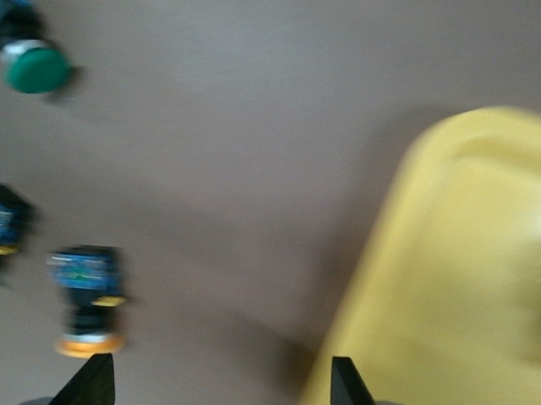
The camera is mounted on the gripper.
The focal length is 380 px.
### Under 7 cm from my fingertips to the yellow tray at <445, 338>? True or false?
False

